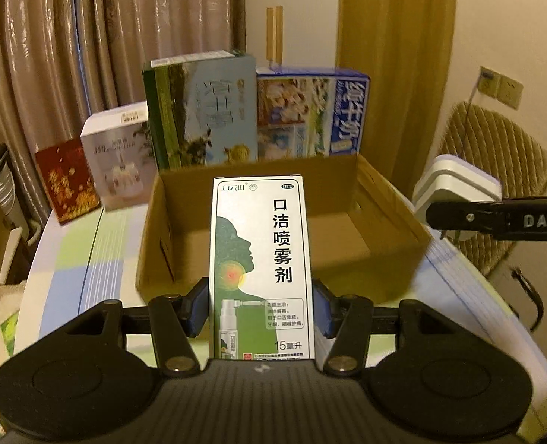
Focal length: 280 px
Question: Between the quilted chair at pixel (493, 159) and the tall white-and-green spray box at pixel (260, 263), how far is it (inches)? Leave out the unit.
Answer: 34.9

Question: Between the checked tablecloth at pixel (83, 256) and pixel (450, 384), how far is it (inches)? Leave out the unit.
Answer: 21.0

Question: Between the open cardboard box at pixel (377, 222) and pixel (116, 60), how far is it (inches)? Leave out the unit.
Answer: 52.0

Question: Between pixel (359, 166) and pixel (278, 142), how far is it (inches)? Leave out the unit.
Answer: 9.0

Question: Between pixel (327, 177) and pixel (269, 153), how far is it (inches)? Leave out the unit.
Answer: 8.1

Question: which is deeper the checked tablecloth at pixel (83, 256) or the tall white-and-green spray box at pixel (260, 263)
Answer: checked tablecloth

